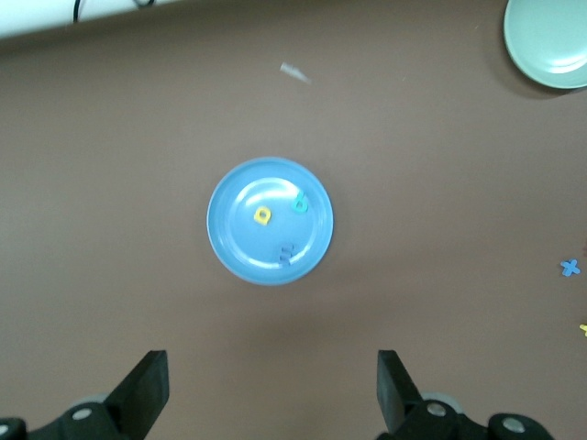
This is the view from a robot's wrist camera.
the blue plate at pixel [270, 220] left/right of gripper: left
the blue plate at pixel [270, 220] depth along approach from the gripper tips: 41 centimeters
